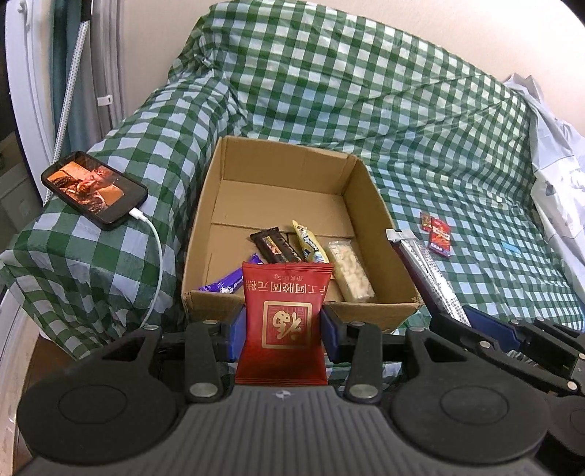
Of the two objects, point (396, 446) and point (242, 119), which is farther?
point (242, 119)

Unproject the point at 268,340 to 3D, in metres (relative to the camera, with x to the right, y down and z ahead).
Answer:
(-0.009, 0.052, 0.142)

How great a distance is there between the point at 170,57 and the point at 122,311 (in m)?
0.92

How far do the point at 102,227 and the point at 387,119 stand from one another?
0.76 meters

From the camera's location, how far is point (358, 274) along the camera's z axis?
0.40 metres

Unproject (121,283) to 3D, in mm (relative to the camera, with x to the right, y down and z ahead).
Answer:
(-168, 39, 241)

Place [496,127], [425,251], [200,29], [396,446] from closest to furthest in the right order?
[396,446]
[425,251]
[200,29]
[496,127]

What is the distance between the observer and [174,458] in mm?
36

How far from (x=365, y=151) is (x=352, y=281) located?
0.51m

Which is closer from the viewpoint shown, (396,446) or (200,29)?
(396,446)

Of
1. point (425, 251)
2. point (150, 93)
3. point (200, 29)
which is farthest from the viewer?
point (150, 93)

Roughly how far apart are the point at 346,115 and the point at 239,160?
390mm

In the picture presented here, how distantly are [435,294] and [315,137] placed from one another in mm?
659

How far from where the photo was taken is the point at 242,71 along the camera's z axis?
63.5 centimetres

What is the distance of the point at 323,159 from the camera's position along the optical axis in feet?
1.69

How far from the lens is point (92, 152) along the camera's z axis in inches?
12.48

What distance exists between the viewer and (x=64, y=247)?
211mm

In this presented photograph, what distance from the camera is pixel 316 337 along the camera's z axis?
0.14 meters

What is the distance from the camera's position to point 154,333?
0.281 feet

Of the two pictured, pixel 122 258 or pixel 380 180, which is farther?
pixel 380 180

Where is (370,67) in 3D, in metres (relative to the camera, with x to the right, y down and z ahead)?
(0.246, -0.507, 0.634)

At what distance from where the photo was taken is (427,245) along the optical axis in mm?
566

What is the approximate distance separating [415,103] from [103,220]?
2.750ft
